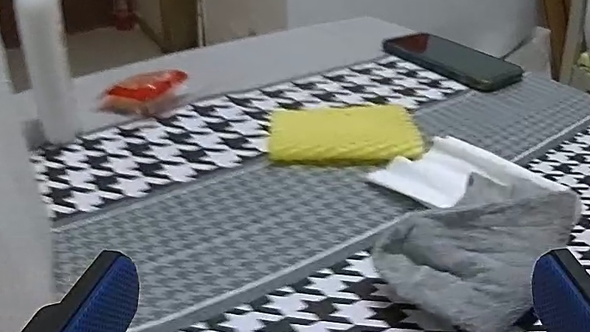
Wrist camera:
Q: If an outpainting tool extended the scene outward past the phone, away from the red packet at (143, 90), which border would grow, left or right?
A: right
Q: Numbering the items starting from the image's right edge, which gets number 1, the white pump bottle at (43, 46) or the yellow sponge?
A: the yellow sponge
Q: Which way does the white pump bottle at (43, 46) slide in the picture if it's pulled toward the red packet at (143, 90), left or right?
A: right
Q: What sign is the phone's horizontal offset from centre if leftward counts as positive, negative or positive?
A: negative
